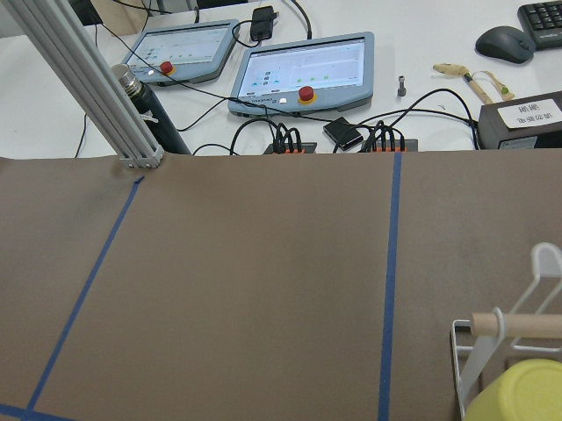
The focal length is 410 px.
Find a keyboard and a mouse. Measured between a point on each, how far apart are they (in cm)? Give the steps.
Keyboard: pixel (541, 17), depth ≈ 79.4 cm
Mouse: pixel (506, 43), depth ≈ 76.1 cm
Difference in the image plane ≈ 11.0 cm
Depth difference = 79.4 - 76.1 = 3.3 cm
Straight-line distance = √(difference in the image plane² + depth difference²) = √(11.0² + 3.3²) = 11.5 cm
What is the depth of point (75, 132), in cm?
96.7
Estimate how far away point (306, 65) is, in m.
0.859
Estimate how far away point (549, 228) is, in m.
0.451
